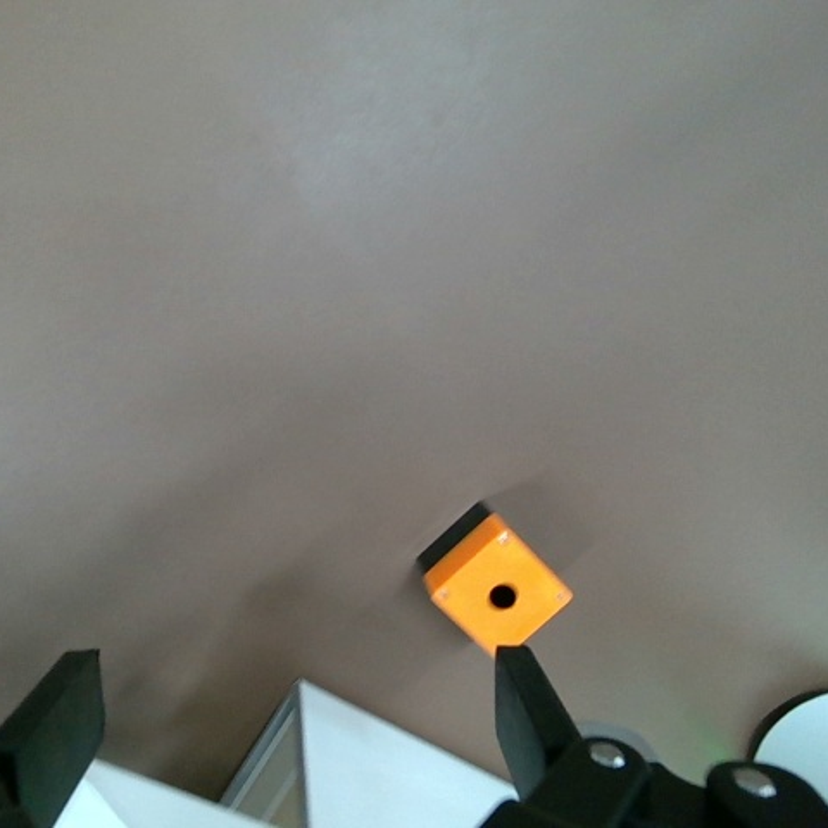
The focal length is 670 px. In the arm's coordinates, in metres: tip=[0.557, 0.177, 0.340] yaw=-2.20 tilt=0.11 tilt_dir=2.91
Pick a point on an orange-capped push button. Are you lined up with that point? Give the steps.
Orange-capped push button: pixel (485, 578)
Spot straight below the gripper: (303, 399)
Offset right in the image ≈ 0.125 m
Offset up in the image ≈ -0.121 m
Image right, in the arm's axes = (cos(yaw), sin(yaw)) = (cos(-2.20), sin(-2.20)) = (-0.589, -0.808)
Image up, in the arm's axes = (-sin(yaw), cos(yaw)) = (0.808, -0.589)
Move = offset right · image right + offset up · image up = 0.125 · (-0.589, -0.808) + (-0.121) · (0.808, -0.589) = (-0.171, -0.030) m
Target = tip + move = (0.557, 0.177) + (-0.171, -0.030) = (0.386, 0.147) m
Distance to move = √((-0.171)² + (-0.030)²) = 0.174 m
Lined up (within 0.02 m)? 0.174 ≥ 0.02, so no
